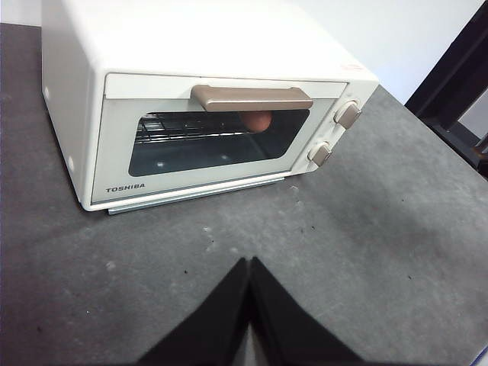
With depth held fixed, what translation aligns the gripper with the oven (centimeters)?
3.8 cm left / 3.4 cm up
How far in the gripper's pointing direction does the oven lie beyond the fingertips (centimeters)?
About 20.3 cm
